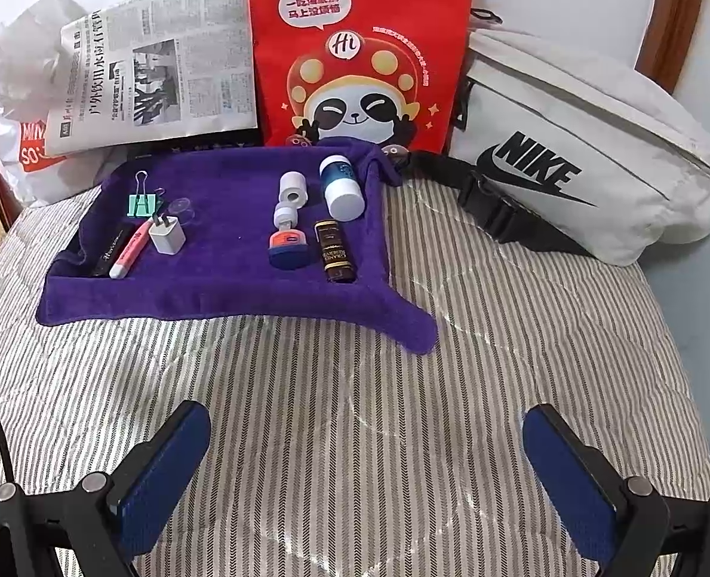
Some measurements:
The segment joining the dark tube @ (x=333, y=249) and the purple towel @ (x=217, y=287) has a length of 0.109 metres.
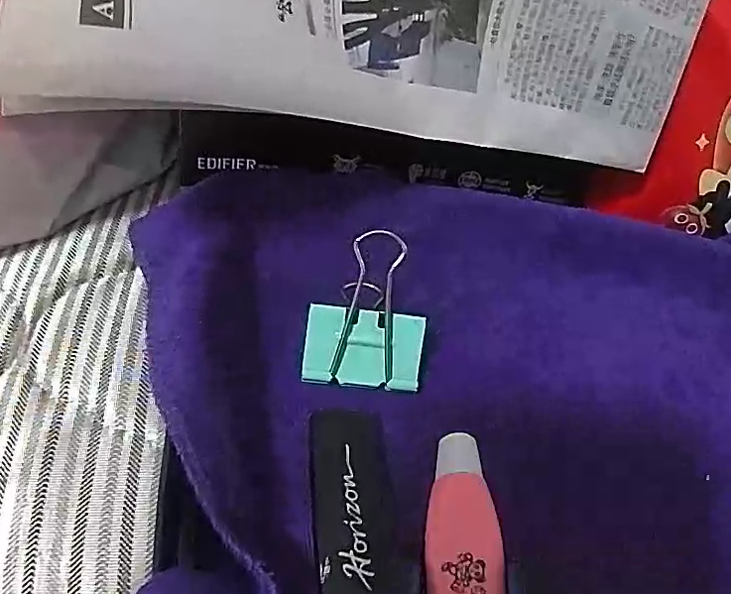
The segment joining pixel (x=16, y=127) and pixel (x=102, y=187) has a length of 0.074 metres.
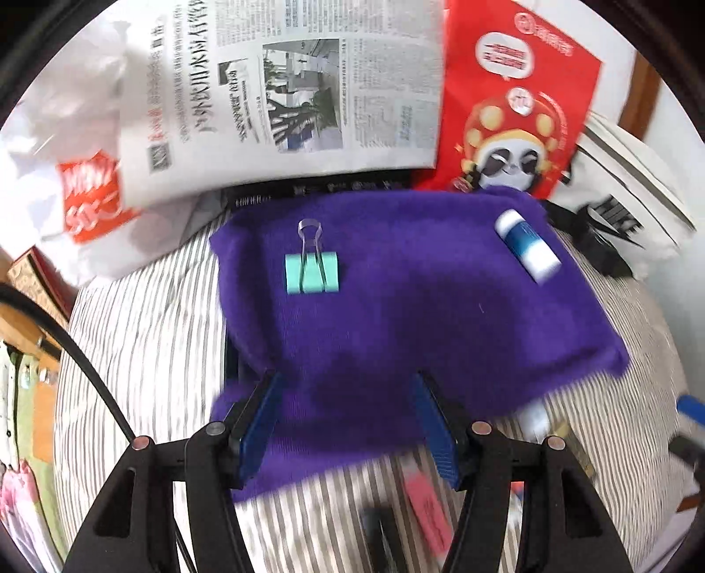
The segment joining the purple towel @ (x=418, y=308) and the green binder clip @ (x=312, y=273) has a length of 0.089 metres.
